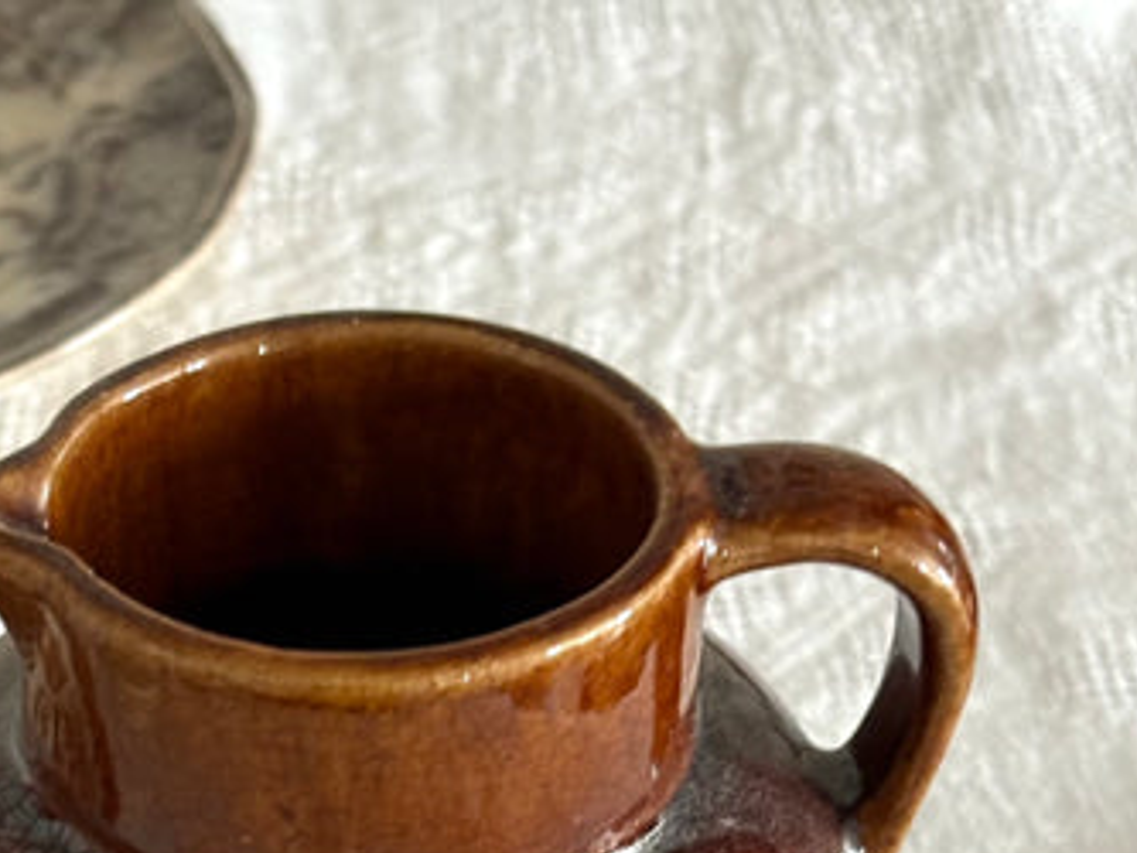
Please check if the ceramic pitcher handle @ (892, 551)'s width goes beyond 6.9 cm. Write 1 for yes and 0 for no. 0
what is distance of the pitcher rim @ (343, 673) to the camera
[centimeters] 47.9 cm
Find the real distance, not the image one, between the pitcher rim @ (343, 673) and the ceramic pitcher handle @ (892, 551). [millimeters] 66 mm
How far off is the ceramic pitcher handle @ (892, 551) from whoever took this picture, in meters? 0.504 m
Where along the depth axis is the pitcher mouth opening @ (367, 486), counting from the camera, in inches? 21.0 in
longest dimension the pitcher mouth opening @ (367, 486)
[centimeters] 7.1 cm
